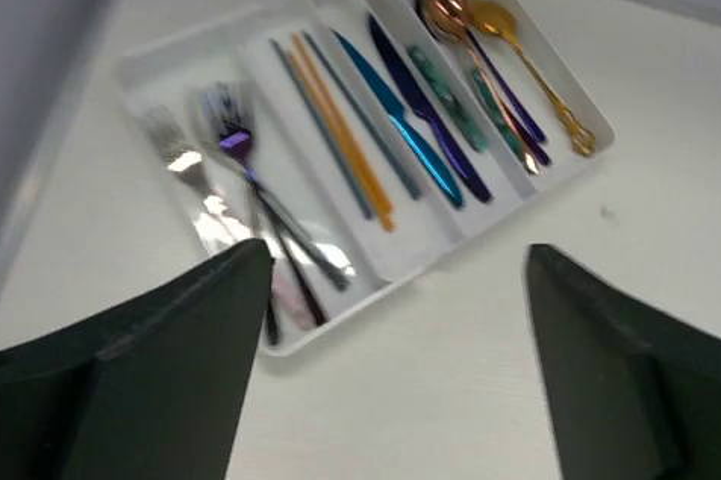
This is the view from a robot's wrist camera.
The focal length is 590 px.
The straight-line distance between the gripper tips and the tray at pixel (x=184, y=64) is 16.7 inches.
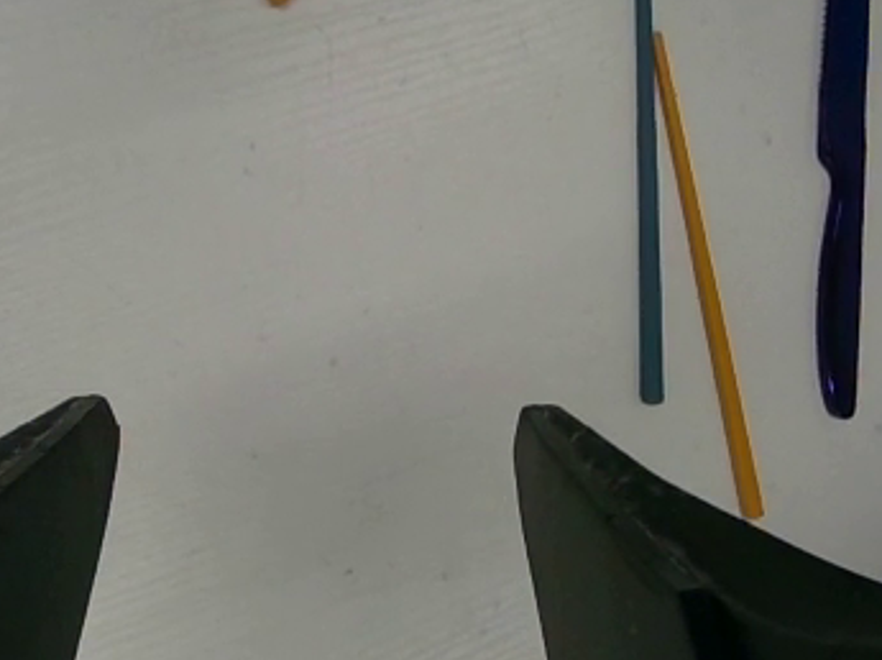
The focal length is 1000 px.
The straight-line distance between the gripper tips and the dark blue knife is 12.0 inches.
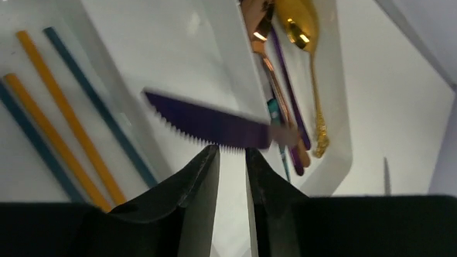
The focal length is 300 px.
The straight-line distance between the gripper tips and the tray at pixel (x=155, y=5) is 3.8 inches.
